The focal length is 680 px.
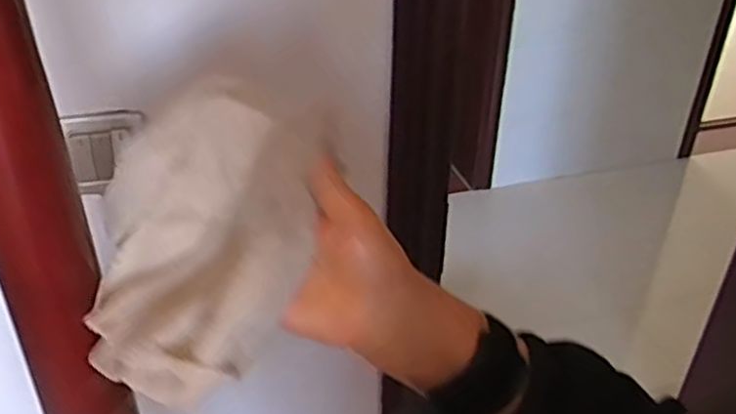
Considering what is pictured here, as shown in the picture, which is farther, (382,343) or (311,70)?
(311,70)

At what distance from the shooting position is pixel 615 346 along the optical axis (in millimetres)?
2205

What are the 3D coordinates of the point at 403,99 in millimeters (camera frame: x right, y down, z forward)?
(39, -120, 756)

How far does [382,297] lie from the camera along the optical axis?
16.15 inches

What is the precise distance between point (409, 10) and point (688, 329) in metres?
1.705

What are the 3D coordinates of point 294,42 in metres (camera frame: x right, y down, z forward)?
(-0.075, -0.169, 0.697)

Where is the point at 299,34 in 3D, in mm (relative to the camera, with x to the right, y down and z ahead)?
(-70, -176, 694)

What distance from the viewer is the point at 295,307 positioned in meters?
0.403

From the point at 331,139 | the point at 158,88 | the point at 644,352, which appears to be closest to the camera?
the point at 331,139

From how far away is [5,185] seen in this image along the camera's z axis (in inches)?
13.65

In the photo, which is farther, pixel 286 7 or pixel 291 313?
pixel 286 7

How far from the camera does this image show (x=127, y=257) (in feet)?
1.352

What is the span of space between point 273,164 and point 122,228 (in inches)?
4.56

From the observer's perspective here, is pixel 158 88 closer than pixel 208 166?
No

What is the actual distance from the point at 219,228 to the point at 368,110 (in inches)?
14.99

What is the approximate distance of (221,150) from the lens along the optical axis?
1.362ft

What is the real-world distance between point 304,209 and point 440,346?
0.389 feet

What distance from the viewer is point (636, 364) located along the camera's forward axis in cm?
217.3

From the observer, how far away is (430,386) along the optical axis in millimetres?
417

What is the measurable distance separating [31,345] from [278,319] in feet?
0.481

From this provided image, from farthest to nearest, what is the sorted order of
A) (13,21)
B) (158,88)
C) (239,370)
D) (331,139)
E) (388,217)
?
(388,217)
(158,88)
(331,139)
(239,370)
(13,21)

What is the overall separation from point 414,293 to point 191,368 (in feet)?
0.460

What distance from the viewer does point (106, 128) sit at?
67.2 centimetres
